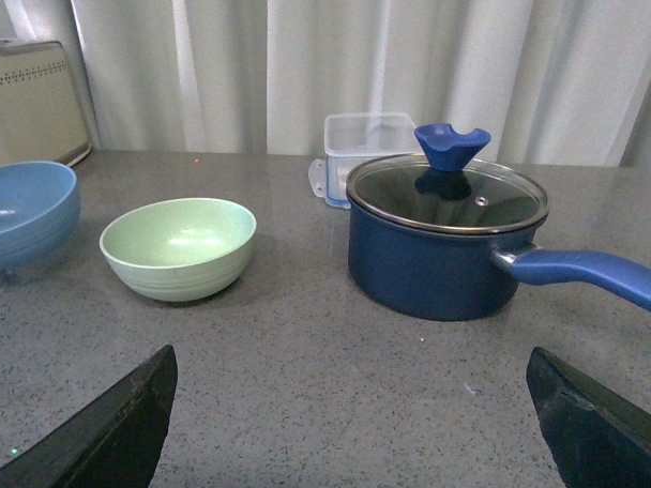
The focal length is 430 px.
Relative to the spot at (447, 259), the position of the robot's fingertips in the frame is lower.
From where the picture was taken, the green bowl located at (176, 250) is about 43.0 cm away.
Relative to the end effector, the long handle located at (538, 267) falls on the right.
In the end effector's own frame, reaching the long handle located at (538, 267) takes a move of 14.3 cm right, 7.4 cm down and 16.6 cm forward.
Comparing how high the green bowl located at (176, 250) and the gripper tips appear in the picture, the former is higher.
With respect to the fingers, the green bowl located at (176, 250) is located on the left.
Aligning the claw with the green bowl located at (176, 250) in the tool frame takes 14.3 cm left and 13.6 cm down.
